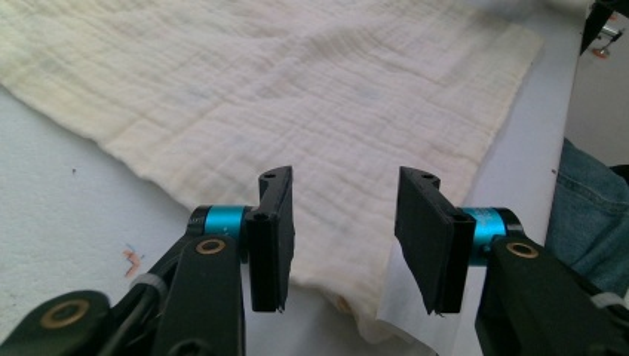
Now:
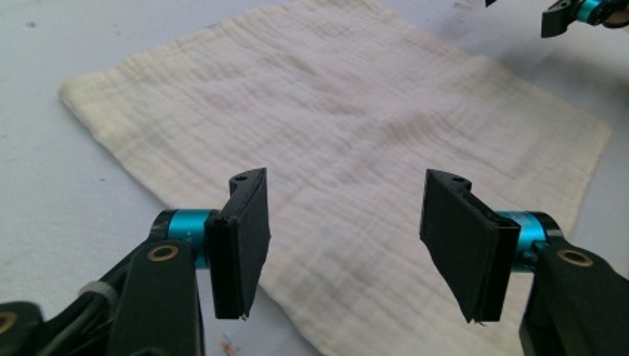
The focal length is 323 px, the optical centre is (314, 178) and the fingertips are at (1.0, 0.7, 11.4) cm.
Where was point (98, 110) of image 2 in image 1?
out of view
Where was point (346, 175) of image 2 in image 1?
[266, 90]
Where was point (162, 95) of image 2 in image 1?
[61, 25]
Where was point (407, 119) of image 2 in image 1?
[331, 34]
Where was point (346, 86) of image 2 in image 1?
[270, 12]
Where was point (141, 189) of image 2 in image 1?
[36, 115]
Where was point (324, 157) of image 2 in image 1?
[243, 75]
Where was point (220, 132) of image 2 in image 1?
[129, 58]
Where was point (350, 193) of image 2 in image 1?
[271, 106]
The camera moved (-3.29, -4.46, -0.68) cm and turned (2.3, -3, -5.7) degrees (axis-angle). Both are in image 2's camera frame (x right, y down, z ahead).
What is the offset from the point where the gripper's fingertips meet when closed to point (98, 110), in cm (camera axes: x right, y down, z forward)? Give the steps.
Same point in image 1: out of view, so can't triangulate
Depth ≈ 19.9 cm
Right of the camera ≈ -13.5 cm
Down from the camera ≈ -4.2 cm
From the fingertips = (right, down, depth) − fingertips = (-13.5, -4.2, 19.9) − (1.0, 0.7, 11.4) = (-14.5, -4.9, 8.5) cm
If I closed now, would that point be between the fingertips? no
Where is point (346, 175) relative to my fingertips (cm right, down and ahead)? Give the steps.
Same point in image 1: (266, 90)
Lens distortion: small
Without the rotation = (266, 90) rotated by (-2.3, 3, 5.7) degrees = (292, 101)
Parallax in y = 101 − 175 = -74 px
Pixels from centre = 101 − 178 = -77 px
Depth = (focal length × move down − pixels from centre × move ahead) / parallax = (323 × (-4.46) − (-77) × (-0.68)) / (-74) = (-1440.58 − 52.36) / (-74) = -1492.94 / (-74) = 20.2 cm
Right of the camera = (x − centre x) × depth / focal length = (346 − 314) × 20.2 / 323 = 2.0 cm
Down from the camera = (y − centre y) × depth / focal length = (175 − 178) × 20.2 / 323 = -0.2 cm
From the fingertips = (right, down, depth) − fingertips = (2.0, -0.2, 20.2) − (1.0, 0.7, 11.4) = (1.0, -0.9, 8.8) cm
If I closed now, would that point be between the fingertips? no
